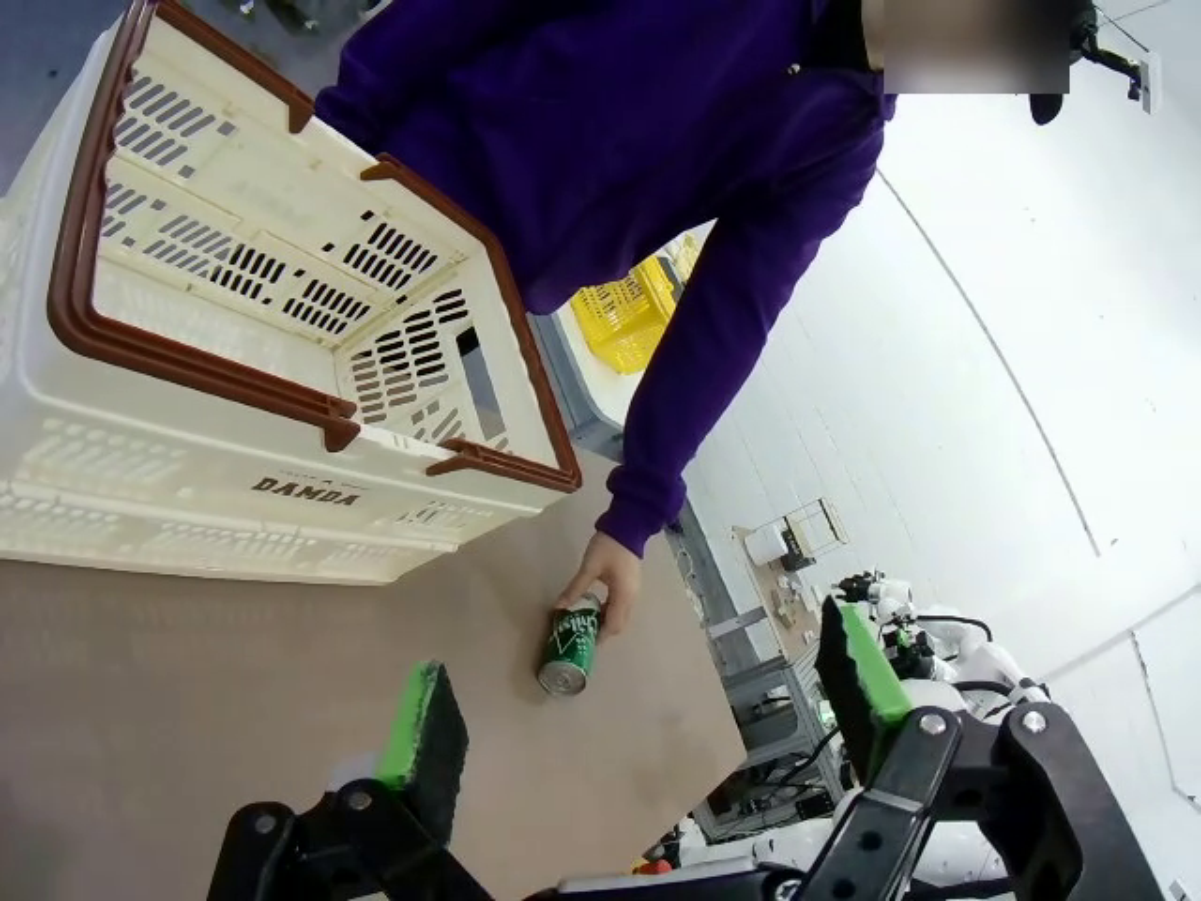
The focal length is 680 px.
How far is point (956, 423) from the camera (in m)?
3.793
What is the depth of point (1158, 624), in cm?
307.1
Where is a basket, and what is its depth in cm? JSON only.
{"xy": [361, 318], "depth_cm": 60.5}
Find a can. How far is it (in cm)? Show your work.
Pixel: (569, 652)
Opposite edges: (557, 695), (585, 594)
Size in pixels = √((585 − 557)² + (695 − 594)²) = 105 px
Actual size ≈ 11.4 cm
Depth = focal length × actual size ÷ size in pixels = 680 × 11.4 ÷ 105 = 73.8 cm
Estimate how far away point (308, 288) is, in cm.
53.8
